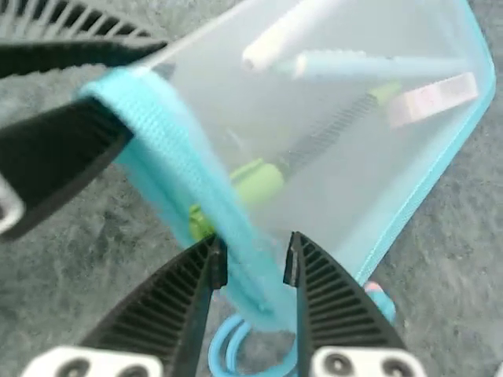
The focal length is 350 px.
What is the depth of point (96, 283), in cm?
18.7
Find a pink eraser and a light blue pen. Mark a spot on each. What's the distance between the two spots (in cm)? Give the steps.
Pink eraser: at (432, 98), depth: about 21.8 cm
Light blue pen: at (369, 64), depth: about 20.2 cm
Offset across the image: about 4.6 cm
Depth offset = 21.8 - 20.2 = 1.6 cm
Straight-line distance = sqrt(offset across the image^2 + depth offset^2) = sqrt(4.6^2 + 1.6^2) = 4.9 cm
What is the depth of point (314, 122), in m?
0.191
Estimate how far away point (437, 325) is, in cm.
21.8
